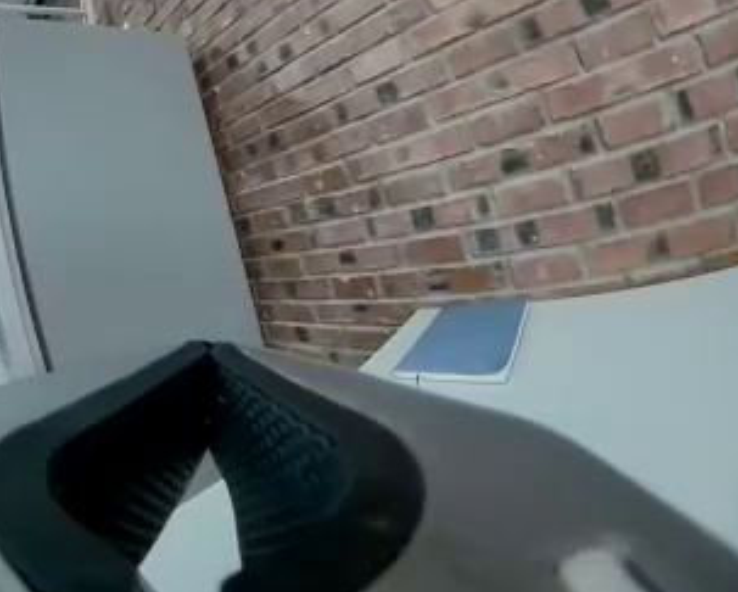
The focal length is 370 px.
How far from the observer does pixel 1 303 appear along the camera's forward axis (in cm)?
39.9

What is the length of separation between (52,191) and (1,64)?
0.866ft

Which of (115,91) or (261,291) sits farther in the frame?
(261,291)

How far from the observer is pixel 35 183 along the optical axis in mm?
424

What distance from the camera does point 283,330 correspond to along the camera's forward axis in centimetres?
97.5

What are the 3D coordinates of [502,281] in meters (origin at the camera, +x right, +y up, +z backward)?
(0.226, 0.018, -0.673)

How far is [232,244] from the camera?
0.834 metres

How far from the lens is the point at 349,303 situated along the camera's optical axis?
2.763 feet

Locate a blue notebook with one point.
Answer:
(466, 342)

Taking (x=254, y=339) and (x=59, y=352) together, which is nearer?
(x=59, y=352)

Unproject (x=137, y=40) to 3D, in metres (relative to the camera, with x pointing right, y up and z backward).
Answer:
(-0.481, 0.555, -0.566)

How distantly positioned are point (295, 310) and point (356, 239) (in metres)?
0.264

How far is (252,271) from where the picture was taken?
95.7 cm

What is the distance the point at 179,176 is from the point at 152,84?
22.8 cm

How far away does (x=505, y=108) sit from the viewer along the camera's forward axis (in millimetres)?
555

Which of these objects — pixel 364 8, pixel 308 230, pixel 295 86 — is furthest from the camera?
pixel 308 230

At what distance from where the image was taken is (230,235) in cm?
82.6

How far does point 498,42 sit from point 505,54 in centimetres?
2.2
